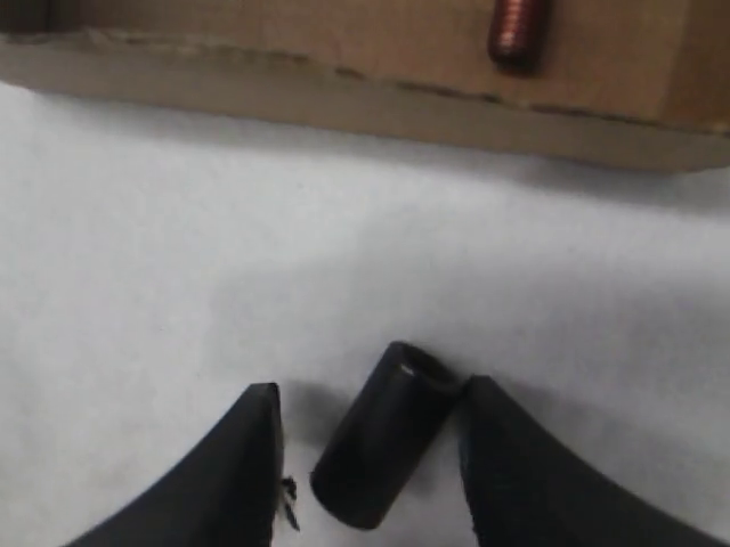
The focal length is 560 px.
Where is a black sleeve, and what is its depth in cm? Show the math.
Position in the image: (382, 438)
Opposite edges: (335, 516), (434, 356)
Size in pixels = √((434 − 335)² + (516 − 356)²) = 188 px
True size ≈ 3.8 cm
Distance from the camera = focal length × true size ÷ size in pixels = 560 × 3.8 ÷ 188 = 11.3 cm
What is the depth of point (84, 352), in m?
0.134
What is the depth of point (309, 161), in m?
0.123
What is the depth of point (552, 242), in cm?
11.6
